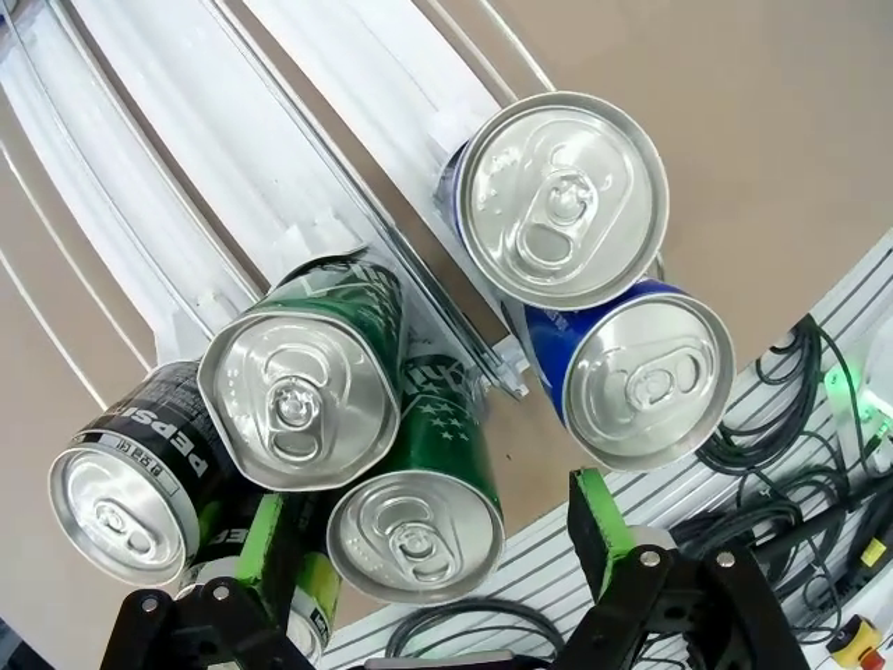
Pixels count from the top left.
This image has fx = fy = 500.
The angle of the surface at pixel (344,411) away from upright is 89°.
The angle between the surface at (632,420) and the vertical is 85°.
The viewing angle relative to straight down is 16°.
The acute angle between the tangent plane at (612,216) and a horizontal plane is 5°.
